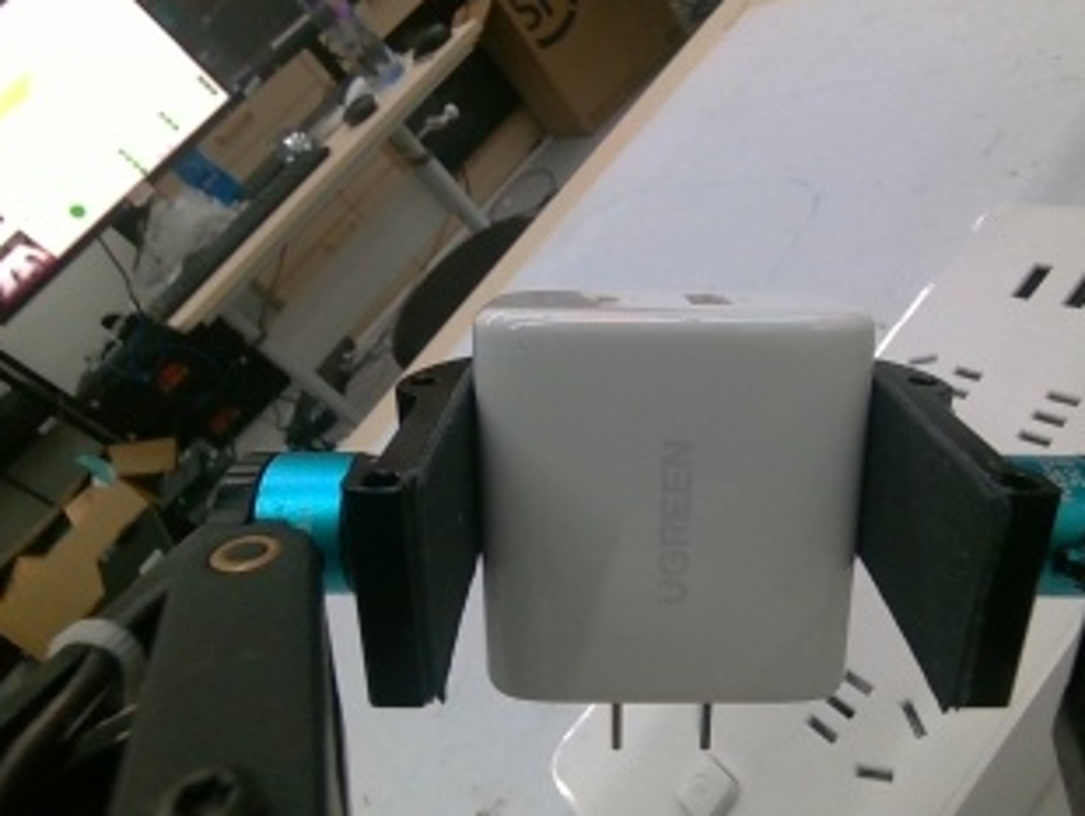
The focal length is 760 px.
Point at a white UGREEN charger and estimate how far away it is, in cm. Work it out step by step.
Location: (673, 404)
Opposite edges: (484, 497), (855, 497)
Apparent size = 855 - 484 = 371 px
Real size ~ 4.0 cm
Distance from the camera = focal length * real size / apparent size = 760 * 4.0 / 371 = 8.2 cm
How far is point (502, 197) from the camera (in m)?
2.685
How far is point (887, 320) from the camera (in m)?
0.272
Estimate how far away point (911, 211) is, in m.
0.302
